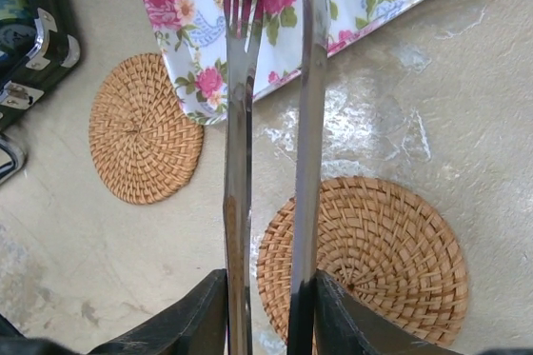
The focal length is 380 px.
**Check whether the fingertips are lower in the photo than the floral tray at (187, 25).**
Yes.

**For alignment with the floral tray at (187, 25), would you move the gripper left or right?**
Left.

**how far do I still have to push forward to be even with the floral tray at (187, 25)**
15.9 cm along the approach axis.

